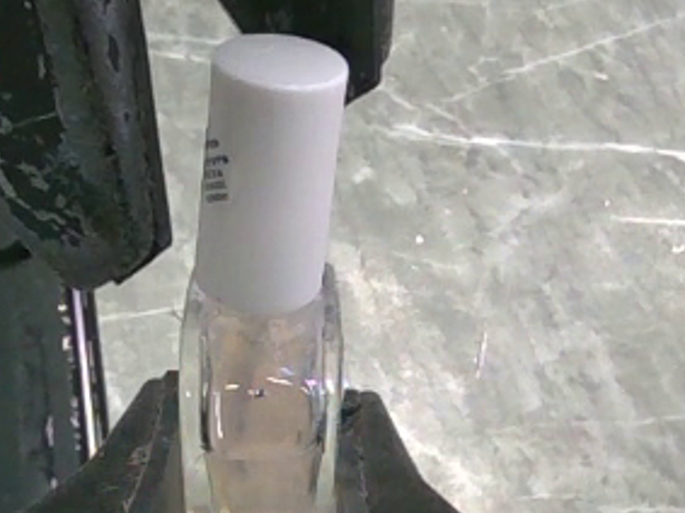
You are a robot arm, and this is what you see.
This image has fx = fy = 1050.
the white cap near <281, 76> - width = 0.6 inches
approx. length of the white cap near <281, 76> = 1.3 inches
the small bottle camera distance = 4.9 inches
